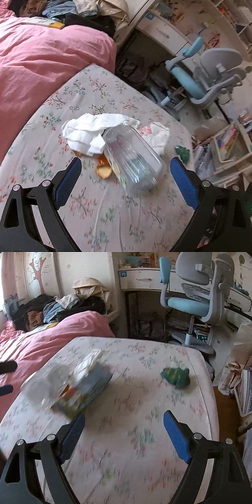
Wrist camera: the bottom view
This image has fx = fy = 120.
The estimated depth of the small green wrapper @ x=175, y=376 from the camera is 232 mm.
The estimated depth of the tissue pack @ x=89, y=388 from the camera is 194 mm.
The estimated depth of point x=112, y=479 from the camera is 123 mm.
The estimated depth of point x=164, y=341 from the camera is 1225 mm.
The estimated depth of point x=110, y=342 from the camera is 391 mm.
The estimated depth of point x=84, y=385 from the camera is 191 mm.
